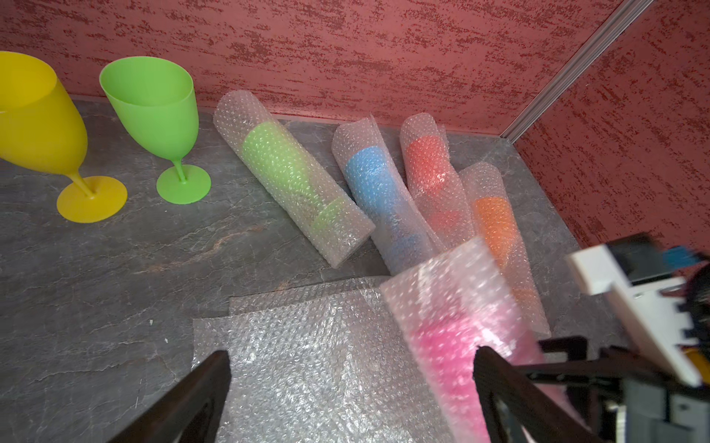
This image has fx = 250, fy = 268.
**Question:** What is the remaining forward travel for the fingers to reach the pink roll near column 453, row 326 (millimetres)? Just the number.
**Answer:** 91

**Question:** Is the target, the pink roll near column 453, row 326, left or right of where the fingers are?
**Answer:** right

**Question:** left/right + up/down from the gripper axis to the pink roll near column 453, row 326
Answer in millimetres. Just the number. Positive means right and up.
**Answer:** [87, -87]

